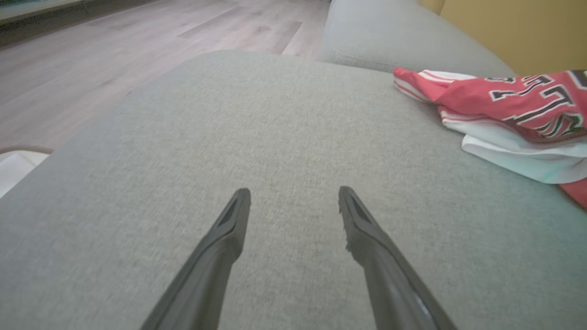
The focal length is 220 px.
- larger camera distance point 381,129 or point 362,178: point 381,129
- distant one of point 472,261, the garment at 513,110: the garment at 513,110
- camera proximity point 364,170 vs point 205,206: point 205,206
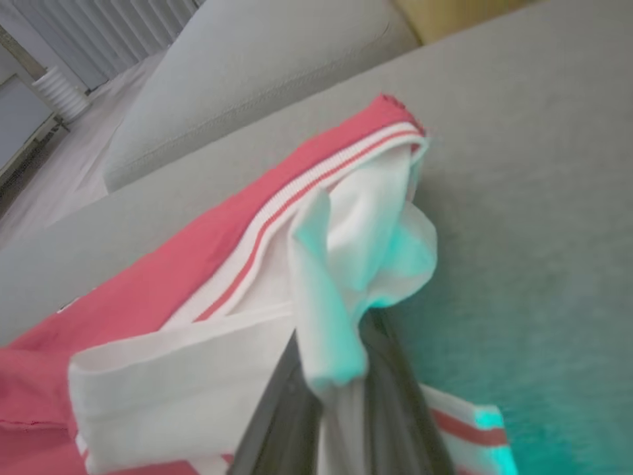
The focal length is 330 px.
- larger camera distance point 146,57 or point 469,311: point 146,57
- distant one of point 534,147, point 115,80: point 115,80
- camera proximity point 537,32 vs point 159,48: point 537,32
